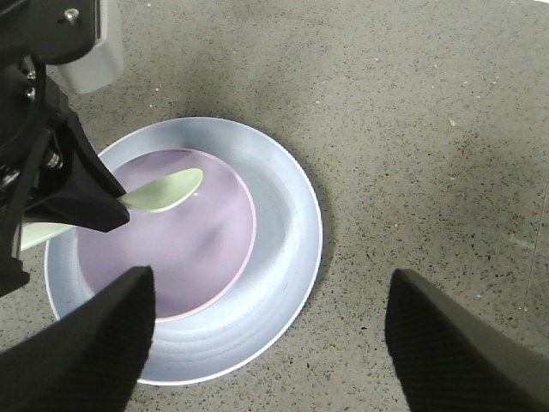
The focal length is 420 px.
Straight-line range from the fingertips to the spoon at [166, 192]: nineteen centimetres.
